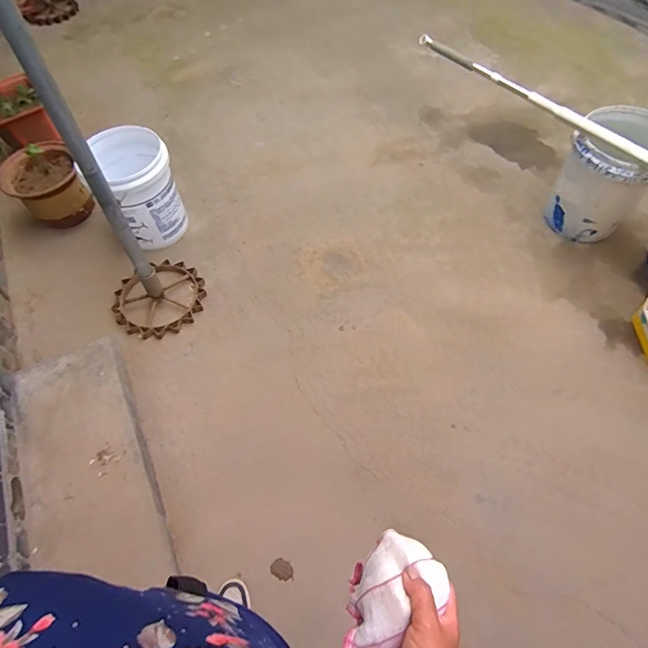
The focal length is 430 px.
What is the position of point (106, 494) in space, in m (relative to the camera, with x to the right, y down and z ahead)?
(-0.558, 0.438, 1.100)

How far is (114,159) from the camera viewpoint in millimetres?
1401

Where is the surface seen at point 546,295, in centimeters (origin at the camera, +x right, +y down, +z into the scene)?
(74.2, -9.4, 142.8)

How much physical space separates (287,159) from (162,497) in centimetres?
134.3

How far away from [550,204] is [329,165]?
2.781ft

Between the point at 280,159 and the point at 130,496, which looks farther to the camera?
the point at 280,159

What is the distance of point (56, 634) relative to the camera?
0.233m

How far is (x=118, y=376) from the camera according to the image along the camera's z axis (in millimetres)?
1255

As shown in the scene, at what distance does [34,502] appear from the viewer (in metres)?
1.079

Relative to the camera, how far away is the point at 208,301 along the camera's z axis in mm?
1468

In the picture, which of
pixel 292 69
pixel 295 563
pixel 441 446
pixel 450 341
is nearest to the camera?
pixel 295 563

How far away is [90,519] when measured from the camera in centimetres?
106.9

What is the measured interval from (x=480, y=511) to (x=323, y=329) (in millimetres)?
691

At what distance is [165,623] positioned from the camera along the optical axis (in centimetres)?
26.7

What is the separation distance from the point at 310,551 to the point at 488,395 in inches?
26.34

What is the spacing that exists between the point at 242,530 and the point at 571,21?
2.702m

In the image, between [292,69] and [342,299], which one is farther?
[292,69]

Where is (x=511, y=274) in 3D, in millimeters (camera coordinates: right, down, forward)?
(648, -172, 1477)

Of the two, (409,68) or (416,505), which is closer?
(416,505)

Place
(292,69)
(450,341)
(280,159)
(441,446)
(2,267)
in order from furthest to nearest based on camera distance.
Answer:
(292,69)
(280,159)
(2,267)
(450,341)
(441,446)

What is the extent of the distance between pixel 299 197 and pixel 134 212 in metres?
0.611

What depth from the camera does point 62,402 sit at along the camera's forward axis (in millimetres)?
1223

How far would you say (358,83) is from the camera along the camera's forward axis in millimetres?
2026
